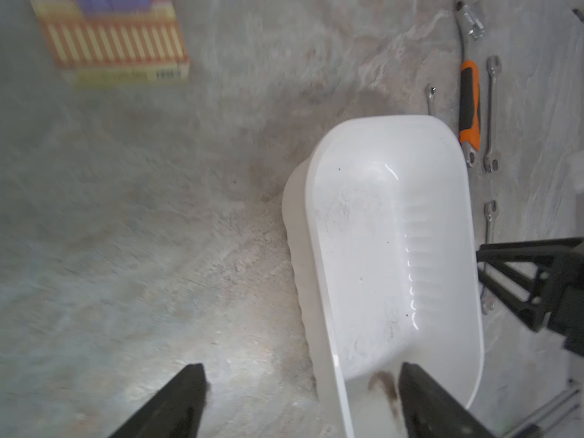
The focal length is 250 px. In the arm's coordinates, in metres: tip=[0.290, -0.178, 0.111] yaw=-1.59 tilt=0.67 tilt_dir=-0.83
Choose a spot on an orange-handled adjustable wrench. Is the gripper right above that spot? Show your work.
Orange-handled adjustable wrench: pixel (469, 104)
Spot straight below the gripper: (237, 296)
Gap right in the picture ≈ 0.263 m
Gap up in the picture ≈ 0.179 m
Picture right, in the arm's axes = (cos(yaw), sin(yaw)) = (cos(-1.59), sin(-1.59)) = (-0.019, -1.000)
Picture up, in the arm's axes = (-sin(yaw), cos(yaw)) = (1.000, -0.019)
Move = gap right × picture right + gap up × picture up = 0.263 × (-0.019, -1.000) + 0.179 × (1.000, -0.019) = (0.174, -0.266) m
Goal = tip + move = (0.290, -0.178) + (0.174, -0.266) = (0.464, -0.444) m
Length of the move = √(0.174² + (-0.266)²) = 0.318 m
Lined up (within 0.02 m)? 0.318 ≥ 0.02, so no
